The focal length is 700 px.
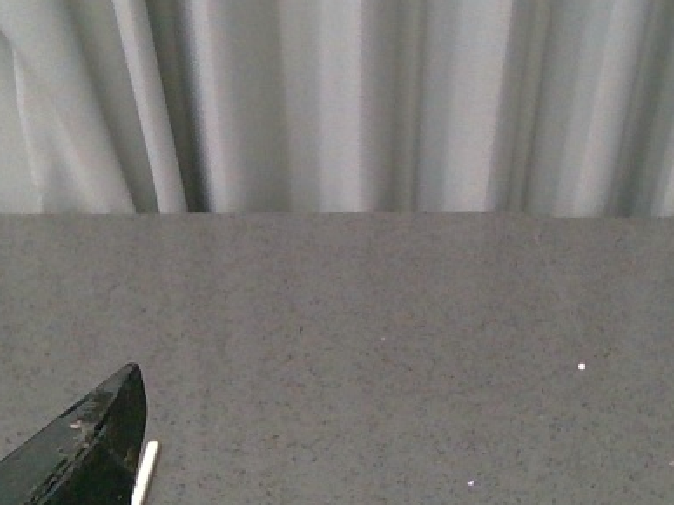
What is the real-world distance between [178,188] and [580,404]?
1.460 feet

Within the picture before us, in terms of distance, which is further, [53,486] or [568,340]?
[568,340]

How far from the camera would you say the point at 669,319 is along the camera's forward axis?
0.553m

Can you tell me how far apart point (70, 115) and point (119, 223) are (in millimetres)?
114

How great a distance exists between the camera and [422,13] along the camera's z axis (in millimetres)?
639

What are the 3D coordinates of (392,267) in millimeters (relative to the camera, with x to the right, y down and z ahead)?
(50, 13, 626)

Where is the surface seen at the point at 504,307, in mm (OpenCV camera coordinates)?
(138, 45, 571)

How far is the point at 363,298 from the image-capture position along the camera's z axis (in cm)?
58.5

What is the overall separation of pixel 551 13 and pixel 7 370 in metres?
0.558

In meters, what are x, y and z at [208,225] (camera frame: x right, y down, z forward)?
(-0.128, -0.027, 0.696)

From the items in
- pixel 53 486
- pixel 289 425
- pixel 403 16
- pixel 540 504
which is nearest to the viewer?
pixel 53 486

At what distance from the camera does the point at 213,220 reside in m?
0.703

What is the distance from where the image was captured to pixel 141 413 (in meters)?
0.101

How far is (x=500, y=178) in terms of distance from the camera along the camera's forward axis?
0.714 m

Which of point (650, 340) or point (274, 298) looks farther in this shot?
point (274, 298)

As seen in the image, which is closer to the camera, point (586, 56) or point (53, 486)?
point (53, 486)

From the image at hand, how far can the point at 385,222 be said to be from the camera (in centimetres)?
69.5

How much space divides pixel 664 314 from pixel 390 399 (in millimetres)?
246

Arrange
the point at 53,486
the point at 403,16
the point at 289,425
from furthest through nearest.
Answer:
the point at 403,16, the point at 289,425, the point at 53,486

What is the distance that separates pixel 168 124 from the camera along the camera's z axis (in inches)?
26.68

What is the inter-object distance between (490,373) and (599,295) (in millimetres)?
145

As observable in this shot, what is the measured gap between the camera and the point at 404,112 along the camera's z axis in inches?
27.19

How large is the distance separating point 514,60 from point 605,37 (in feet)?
0.271
